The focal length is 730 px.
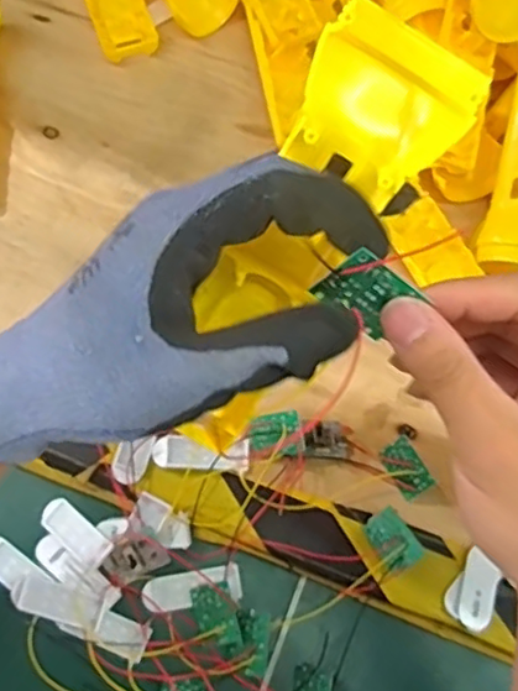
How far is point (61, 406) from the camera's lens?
0.244 m

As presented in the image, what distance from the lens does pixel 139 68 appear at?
1.835 ft

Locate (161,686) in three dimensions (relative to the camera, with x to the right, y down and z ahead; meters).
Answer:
(-0.057, 0.199, 0.418)

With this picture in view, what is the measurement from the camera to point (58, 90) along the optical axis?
54.7cm

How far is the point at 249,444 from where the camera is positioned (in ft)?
1.495

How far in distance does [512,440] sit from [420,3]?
407 mm

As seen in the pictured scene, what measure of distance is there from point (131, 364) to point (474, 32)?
40.3 centimetres

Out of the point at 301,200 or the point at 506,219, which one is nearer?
the point at 301,200

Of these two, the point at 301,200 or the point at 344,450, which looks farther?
the point at 344,450

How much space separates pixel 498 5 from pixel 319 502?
0.358m

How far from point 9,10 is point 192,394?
464 millimetres

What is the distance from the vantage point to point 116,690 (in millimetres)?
403

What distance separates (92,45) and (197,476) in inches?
13.60

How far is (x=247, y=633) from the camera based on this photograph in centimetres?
42.2

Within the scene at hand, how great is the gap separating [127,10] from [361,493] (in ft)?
1.325

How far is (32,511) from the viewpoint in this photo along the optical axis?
447mm

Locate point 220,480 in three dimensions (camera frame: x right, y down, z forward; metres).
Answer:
(-0.024, 0.084, 0.448)

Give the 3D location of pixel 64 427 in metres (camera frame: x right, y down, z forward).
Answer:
(-0.066, 0.028, 0.248)

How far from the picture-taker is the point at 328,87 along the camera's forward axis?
0.753 ft

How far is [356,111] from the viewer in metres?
0.236
